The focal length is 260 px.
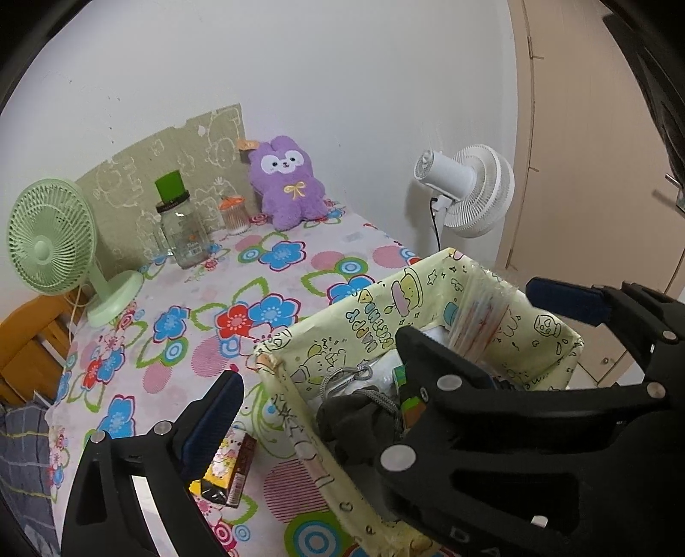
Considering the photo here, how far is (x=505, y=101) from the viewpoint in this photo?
2.266 feet

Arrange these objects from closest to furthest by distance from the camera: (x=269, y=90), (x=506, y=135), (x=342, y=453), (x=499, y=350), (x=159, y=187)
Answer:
1. (x=342, y=453)
2. (x=499, y=350)
3. (x=159, y=187)
4. (x=269, y=90)
5. (x=506, y=135)

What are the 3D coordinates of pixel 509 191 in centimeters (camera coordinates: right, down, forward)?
(41.8, -27.4, 53.5)

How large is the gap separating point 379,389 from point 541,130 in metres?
1.13

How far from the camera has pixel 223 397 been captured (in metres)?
0.09

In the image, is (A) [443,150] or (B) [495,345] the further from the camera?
(A) [443,150]

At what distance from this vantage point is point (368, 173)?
67.8 cm

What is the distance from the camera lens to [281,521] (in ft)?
0.50

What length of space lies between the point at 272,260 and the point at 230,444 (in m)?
0.31

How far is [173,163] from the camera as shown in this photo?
0.43 m

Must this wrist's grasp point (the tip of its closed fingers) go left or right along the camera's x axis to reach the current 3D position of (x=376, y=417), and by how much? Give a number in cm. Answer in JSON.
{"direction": "right", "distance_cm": 2.2}

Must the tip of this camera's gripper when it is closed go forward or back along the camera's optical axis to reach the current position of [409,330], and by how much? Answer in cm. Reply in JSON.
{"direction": "back", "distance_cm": 2.7}

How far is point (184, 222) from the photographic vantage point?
1.314 feet

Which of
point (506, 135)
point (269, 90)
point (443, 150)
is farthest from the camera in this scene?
point (506, 135)

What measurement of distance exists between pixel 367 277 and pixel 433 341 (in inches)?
10.98

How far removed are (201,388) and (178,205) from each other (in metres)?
0.33

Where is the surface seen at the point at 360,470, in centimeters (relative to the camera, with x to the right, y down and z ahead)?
(1.1, 13.1, 17.1)

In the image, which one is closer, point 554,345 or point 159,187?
point 554,345

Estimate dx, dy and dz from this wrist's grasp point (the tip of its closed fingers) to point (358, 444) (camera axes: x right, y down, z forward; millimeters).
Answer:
(9, 59, 22)

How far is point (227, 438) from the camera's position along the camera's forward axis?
0.19m

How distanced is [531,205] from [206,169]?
1.19 metres

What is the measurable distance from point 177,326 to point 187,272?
15.2cm

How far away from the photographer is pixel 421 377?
0.259ft

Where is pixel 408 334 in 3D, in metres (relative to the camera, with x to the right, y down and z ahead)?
(0.025, 0.014, 0.101)

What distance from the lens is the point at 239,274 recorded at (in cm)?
40.9

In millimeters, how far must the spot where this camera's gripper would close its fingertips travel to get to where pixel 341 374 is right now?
94

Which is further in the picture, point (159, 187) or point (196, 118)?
point (196, 118)
